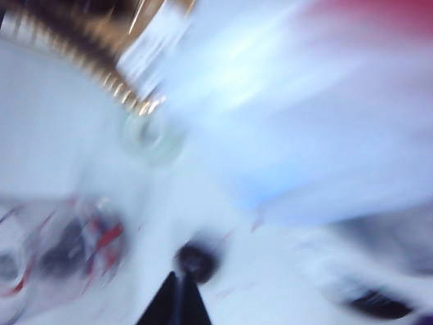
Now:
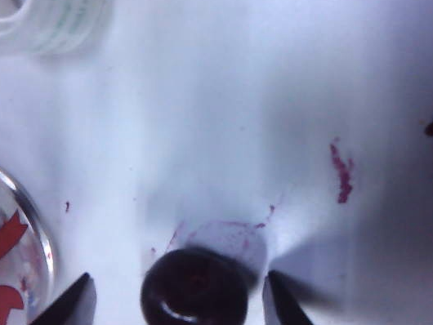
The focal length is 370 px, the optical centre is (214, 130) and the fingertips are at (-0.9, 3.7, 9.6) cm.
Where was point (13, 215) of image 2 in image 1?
[116, 225]
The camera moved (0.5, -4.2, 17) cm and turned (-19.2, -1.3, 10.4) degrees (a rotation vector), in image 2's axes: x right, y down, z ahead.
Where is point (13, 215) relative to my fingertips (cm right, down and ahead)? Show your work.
Same point in image 1: (116, 225)
Lens distortion: small
With the camera's turn undone = (116, 225) rotated by (19.2, 1.3, -10.4) degrees = (135, 114)
Disparity in x = 135 − 13 = 122 px
Pixels from centre = 135 − 214 = -79 px
Depth = (focal length × move right − pixels from centre × move ahead) ÷ disparity = (370 × 0.5 − (-79) × 17) ÷ 122 = (185 − (-1343)) ÷ 122 = 1528 ÷ 122 = 12.5 cm
Right of the camera = (x − centre x) × depth ÷ focal length = (13 − 214) × 12.5 ÷ 370 = -6.8 cm
Down from the camera = (y − centre y) × depth ÷ focal length = (215 − 130) × 12.5 ÷ 370 = 2.9 cm
From the fingertips = (right, down, depth) − fingertips = (-6.8, 2.9, 12.5) − (-0.9, 3.7, 9.6) = (-5.9, -0.8, 2.9) cm
Between the fingers? no
